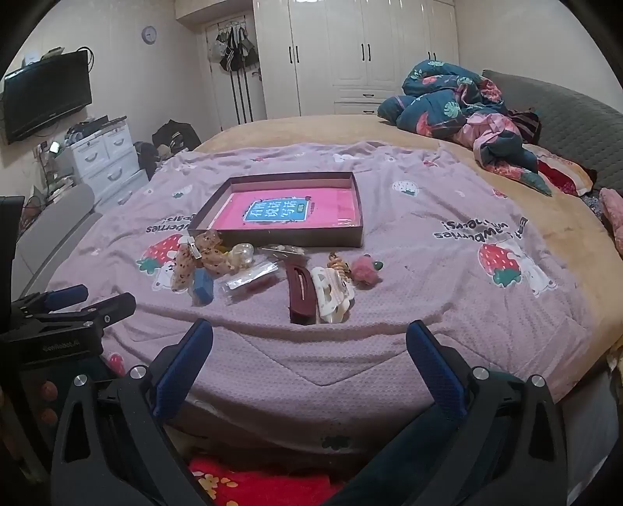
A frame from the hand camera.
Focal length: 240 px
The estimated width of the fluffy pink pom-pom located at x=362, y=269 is 3 cm.
